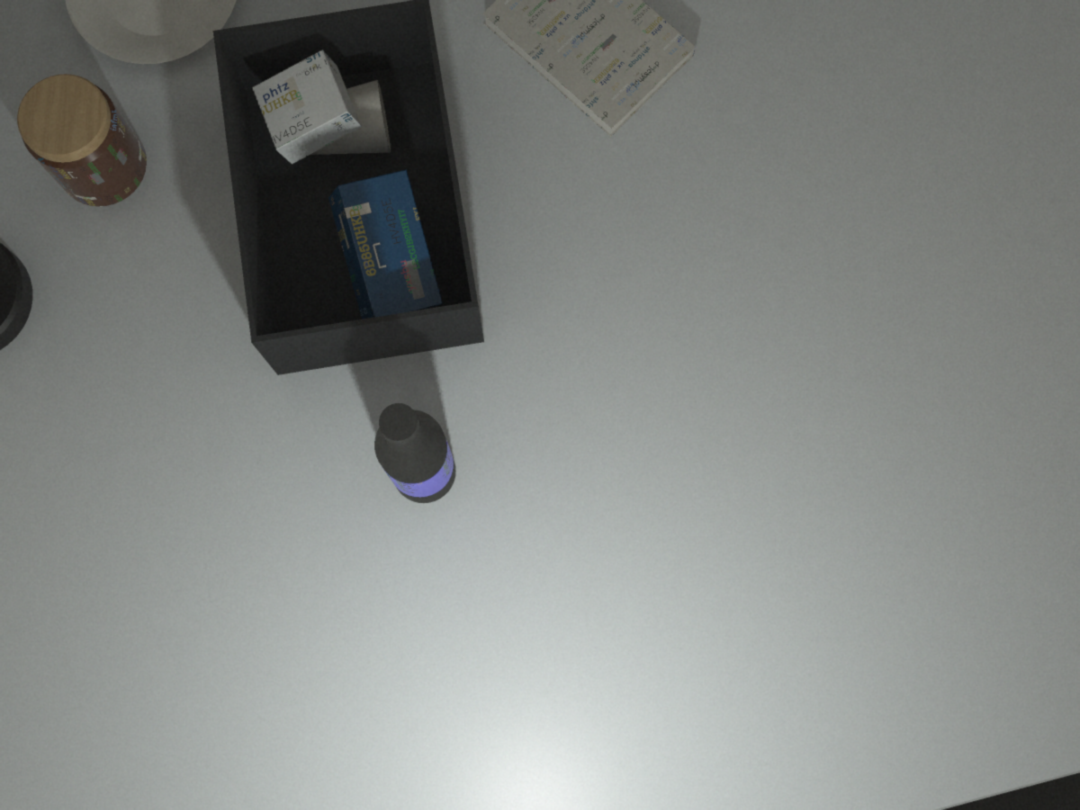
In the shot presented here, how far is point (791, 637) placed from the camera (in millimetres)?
1248

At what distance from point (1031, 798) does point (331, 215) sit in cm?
147.0

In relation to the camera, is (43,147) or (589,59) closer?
(43,147)

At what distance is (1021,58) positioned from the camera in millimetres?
1371

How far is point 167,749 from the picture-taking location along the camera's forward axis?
1230 mm

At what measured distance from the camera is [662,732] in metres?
1.231

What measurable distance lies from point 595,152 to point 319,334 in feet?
1.143

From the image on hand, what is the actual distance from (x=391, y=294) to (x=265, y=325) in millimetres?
122

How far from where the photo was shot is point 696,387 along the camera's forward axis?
4.263 feet

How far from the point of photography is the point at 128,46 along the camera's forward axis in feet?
4.478

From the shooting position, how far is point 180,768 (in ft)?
4.022

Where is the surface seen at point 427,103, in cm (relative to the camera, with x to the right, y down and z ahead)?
(-11.2, -30.1, 136.0)

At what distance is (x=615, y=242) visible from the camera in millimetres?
1331

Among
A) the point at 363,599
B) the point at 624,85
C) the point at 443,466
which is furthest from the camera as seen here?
the point at 624,85

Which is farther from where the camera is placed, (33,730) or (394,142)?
(394,142)

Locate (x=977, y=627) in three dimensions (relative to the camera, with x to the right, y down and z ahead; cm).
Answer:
(40.1, 20.4, 125.0)

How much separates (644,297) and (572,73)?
0.236 meters
